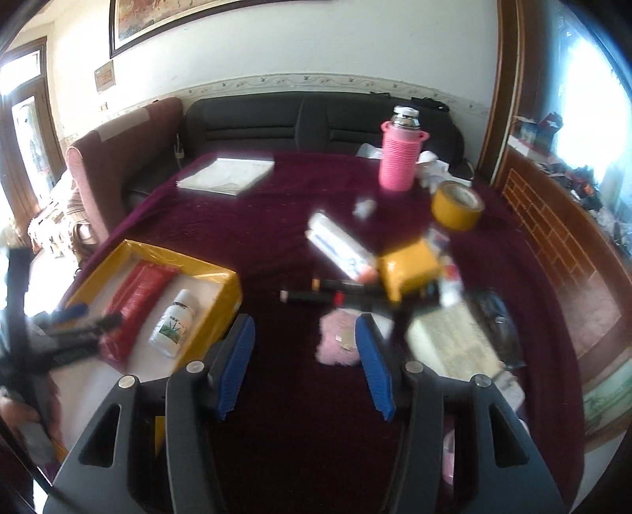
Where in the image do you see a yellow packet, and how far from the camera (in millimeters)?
(409, 269), 276 millimeters

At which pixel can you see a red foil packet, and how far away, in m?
(134, 304), 0.251 m

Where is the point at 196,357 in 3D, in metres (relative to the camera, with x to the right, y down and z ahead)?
(-0.108, 0.098, 0.215)

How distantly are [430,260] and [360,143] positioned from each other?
1.23 metres

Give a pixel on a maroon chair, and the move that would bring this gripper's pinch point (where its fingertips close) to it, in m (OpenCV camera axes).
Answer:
(111, 158), offset (-1.066, -0.595, 0.808)

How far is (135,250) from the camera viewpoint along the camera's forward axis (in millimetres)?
314

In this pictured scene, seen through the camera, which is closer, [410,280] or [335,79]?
[410,280]

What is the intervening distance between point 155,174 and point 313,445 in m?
1.49

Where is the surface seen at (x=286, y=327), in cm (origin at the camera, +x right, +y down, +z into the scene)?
(-2.0, 7.7, 26.8)

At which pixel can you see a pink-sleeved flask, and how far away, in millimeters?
[399, 158], 440 millimeters

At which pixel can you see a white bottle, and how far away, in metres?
(175, 322), 0.234 metres

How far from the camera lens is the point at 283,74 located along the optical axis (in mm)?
1269

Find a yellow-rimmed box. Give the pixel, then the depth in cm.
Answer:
[229, 286], 26.1 cm

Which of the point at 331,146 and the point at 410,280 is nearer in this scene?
the point at 410,280

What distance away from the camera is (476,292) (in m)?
0.26

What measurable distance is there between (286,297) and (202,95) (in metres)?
1.83

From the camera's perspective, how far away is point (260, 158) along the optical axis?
619 millimetres

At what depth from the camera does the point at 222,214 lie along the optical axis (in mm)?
433

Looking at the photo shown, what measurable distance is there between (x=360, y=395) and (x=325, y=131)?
1372 mm

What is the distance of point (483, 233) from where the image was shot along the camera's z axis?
395 millimetres

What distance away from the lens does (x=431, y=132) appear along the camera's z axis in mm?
1180

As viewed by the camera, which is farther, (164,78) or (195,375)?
(164,78)

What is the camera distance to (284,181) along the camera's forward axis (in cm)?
51.9
